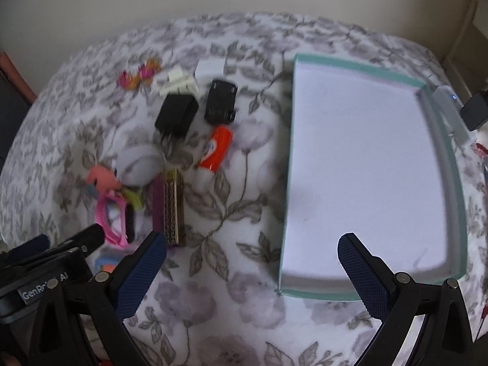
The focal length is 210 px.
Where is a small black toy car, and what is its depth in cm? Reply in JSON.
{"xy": [221, 100], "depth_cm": 23.7}
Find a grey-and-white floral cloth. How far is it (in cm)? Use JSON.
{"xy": [233, 299], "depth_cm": 16.9}
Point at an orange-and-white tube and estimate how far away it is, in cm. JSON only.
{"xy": [217, 148], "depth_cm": 21.2}
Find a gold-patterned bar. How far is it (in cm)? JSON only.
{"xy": [175, 208], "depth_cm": 19.1}
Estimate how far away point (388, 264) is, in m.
0.162
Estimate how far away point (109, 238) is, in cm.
18.5
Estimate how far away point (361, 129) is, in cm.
22.7
